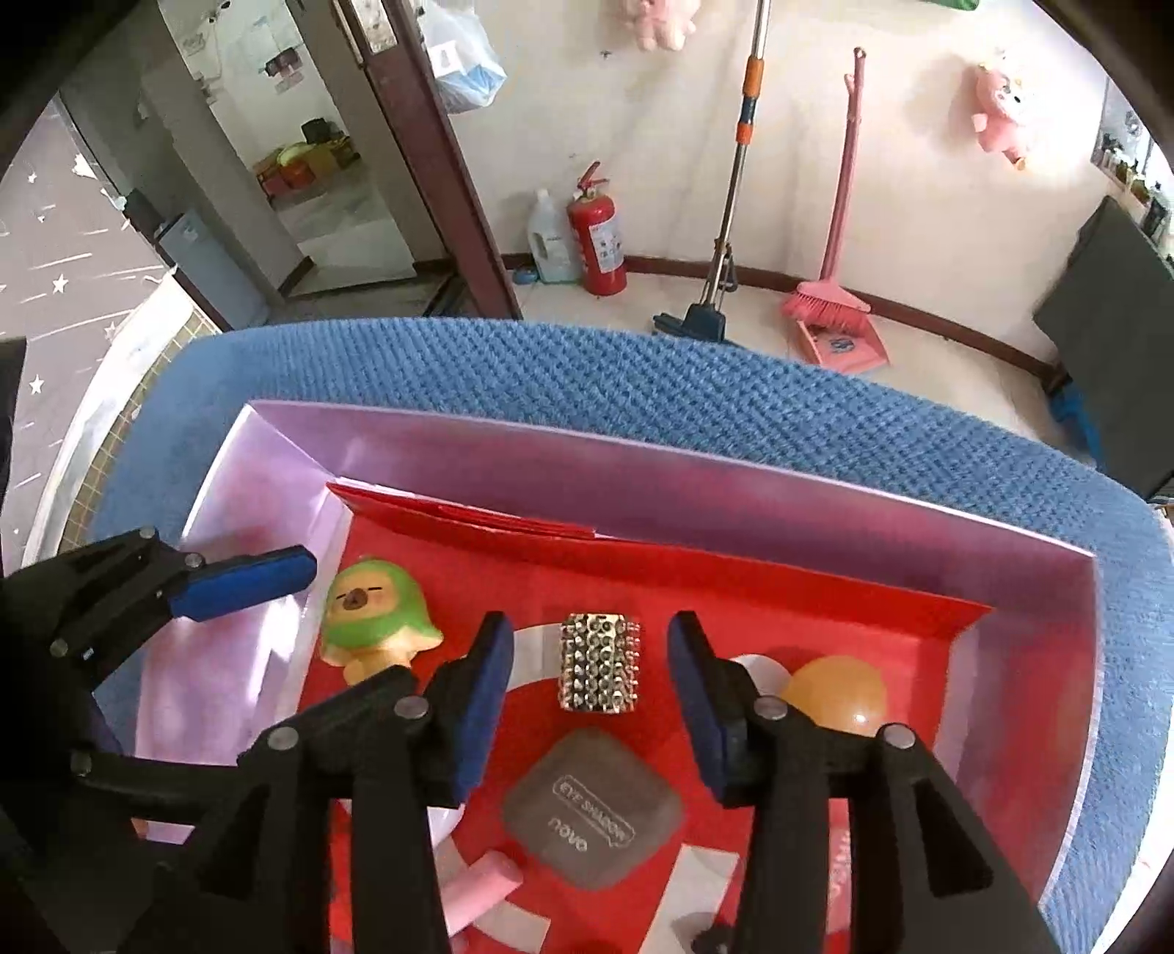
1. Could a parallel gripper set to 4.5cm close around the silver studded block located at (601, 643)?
Yes
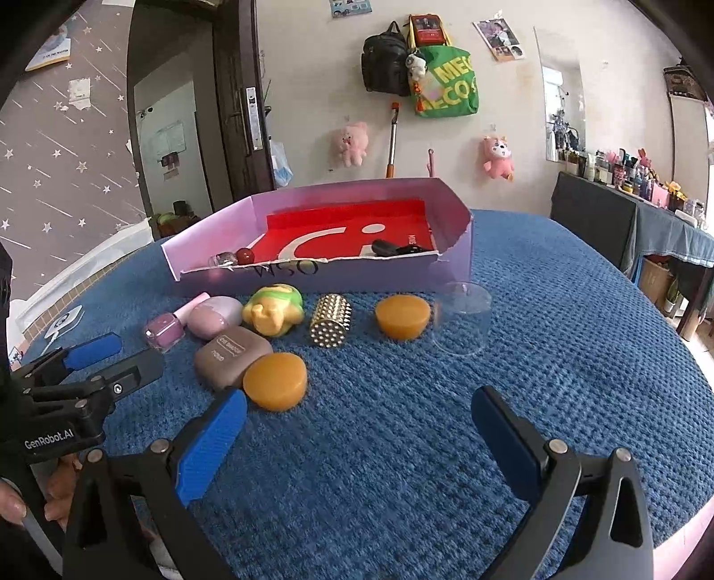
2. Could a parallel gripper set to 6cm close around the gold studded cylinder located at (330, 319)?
Yes
